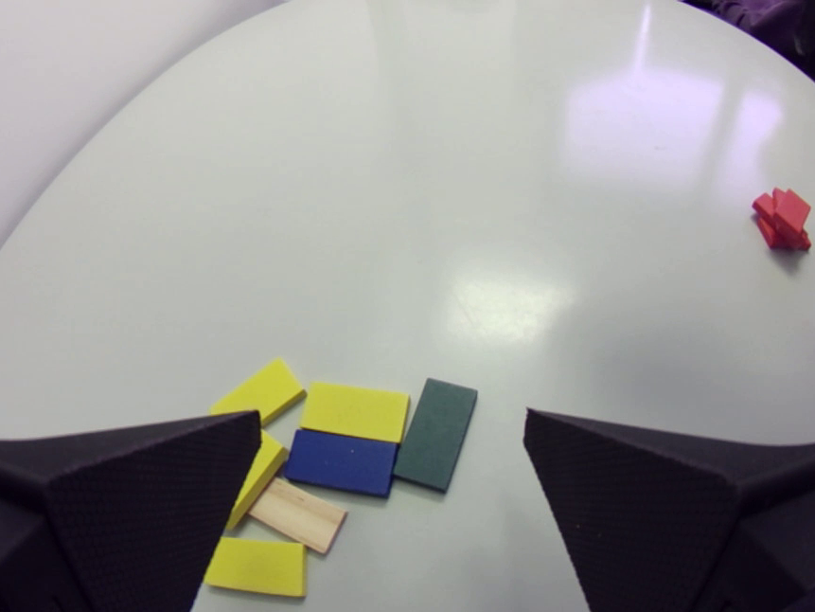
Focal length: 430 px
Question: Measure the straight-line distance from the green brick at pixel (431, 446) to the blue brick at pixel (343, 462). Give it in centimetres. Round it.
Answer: Approx. 3 cm.

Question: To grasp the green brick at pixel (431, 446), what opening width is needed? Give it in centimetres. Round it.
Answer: Approx. 2 cm.

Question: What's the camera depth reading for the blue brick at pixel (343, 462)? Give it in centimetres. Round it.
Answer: Approx. 16 cm.

